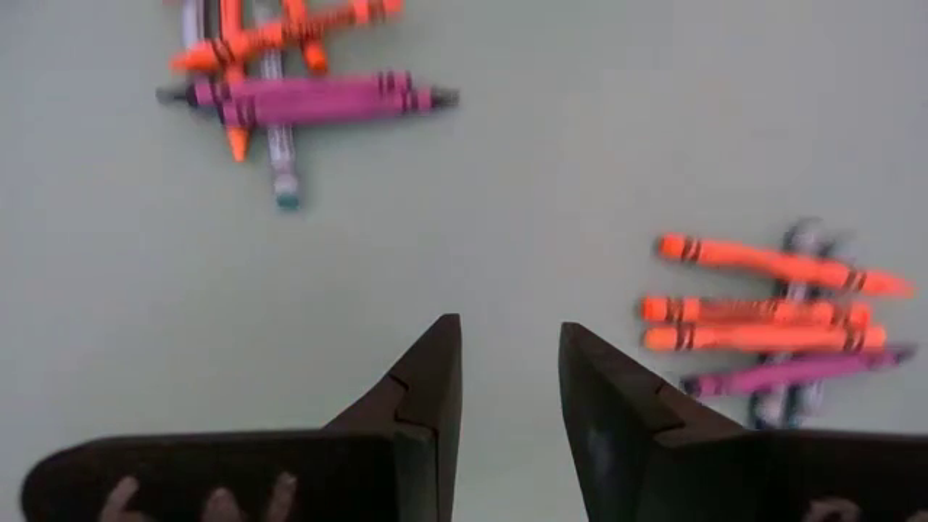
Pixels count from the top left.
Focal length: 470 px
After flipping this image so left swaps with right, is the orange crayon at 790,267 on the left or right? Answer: left
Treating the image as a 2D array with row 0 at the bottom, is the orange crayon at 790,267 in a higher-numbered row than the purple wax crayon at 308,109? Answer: no
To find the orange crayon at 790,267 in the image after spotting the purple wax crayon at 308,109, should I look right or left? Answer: right
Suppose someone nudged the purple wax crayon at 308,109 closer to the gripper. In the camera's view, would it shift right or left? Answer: right
